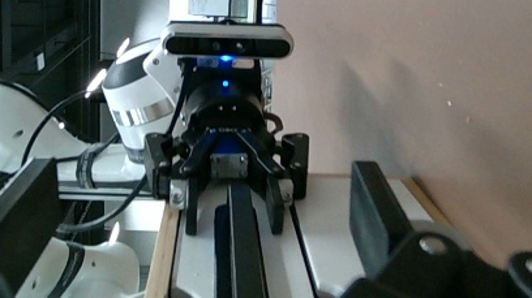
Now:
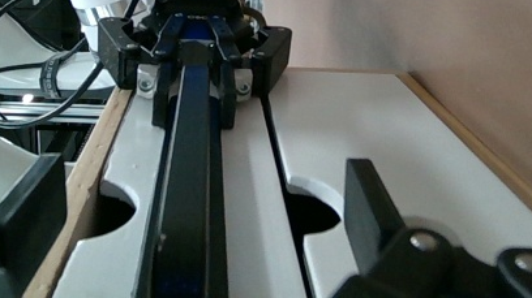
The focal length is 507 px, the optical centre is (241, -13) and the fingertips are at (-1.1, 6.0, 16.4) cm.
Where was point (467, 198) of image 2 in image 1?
out of view
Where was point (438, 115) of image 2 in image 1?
[438, 221]
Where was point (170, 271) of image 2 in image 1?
out of view
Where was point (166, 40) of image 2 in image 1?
[197, 153]
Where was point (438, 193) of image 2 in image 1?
out of view
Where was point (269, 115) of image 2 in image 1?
[296, 220]
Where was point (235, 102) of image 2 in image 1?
[282, 211]
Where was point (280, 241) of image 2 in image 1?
out of view
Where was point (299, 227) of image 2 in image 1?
out of view
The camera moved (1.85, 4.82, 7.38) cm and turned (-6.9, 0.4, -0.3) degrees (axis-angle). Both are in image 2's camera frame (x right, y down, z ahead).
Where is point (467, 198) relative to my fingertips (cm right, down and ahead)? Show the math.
In image 1: out of view, so can't triangulate
Depth ~ 22.4 cm
Right of the camera = (x - centre x) * depth / focal length = (467 - 241) * 22.4 / 507 = 10.0 cm
Down from the camera = (y - centre y) * depth / focal length = (198 - (-13)) * 22.4 / 507 = 9.3 cm
Offset = (right, down, depth) - fingertips = (10.0, 9.3, 22.4) - (-1.1, 6.0, 16.4) = (11.1, 3.3, 6.0) cm
Would closing now pinch that exact spot? no
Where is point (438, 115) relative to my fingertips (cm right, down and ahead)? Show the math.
In image 1: (438, 221)
Lens distortion: small, but the parallax is too slight for a reliable depth
Depth ~ 31.3 cm
Right of the camera = (x - centre x) * depth / focal length = (438 - 241) * 31.3 / 507 = 12.2 cm
Down from the camera = (y - centre y) * depth / focal length = (115 - (-13)) * 31.3 / 507 = 7.9 cm
Offset = (right, down, depth) - fingertips = (12.2, 7.9, 31.3) - (-1.1, 6.0, 16.4) = (13.3, 1.9, 14.9) cm
Would closing now pinch that exact spot? no
